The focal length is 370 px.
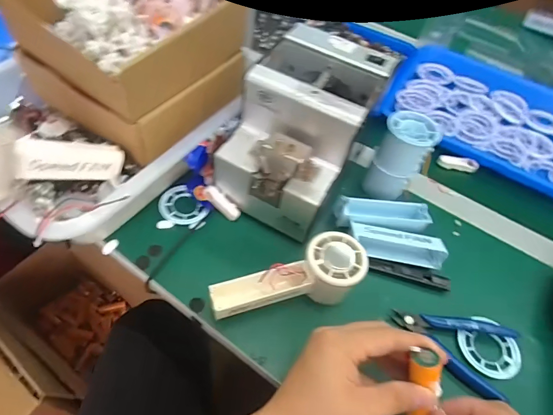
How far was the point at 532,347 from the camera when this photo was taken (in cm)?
40.6

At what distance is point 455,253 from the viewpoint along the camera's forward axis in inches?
19.27

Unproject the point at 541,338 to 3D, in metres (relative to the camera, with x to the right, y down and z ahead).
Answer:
(0.273, 0.136, 0.406)

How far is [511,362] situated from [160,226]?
38.7 centimetres

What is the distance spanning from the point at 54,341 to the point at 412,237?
97.1cm

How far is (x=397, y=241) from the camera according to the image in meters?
0.420

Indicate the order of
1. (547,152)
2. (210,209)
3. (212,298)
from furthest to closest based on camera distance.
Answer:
(547,152) > (210,209) > (212,298)

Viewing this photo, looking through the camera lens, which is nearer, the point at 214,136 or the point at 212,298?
the point at 212,298

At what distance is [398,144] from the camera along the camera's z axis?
0.434 meters

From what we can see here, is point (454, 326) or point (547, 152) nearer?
point (454, 326)

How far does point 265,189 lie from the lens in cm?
38.9

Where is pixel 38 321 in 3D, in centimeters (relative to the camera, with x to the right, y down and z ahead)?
(-66.2, 31.8, 96.6)

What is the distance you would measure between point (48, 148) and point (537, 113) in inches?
28.58

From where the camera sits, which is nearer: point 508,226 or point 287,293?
point 287,293

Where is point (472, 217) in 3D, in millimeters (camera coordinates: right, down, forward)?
(271, 14, 536)

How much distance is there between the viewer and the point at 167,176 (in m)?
0.427

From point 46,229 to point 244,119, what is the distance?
0.231 meters

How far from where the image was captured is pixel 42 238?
29.6 cm

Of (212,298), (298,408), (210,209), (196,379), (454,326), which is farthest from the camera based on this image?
(196,379)

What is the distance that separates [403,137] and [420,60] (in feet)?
1.137

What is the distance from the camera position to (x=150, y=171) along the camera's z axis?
0.352m

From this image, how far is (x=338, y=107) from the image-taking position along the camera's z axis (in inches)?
13.60

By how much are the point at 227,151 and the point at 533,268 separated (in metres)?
0.362
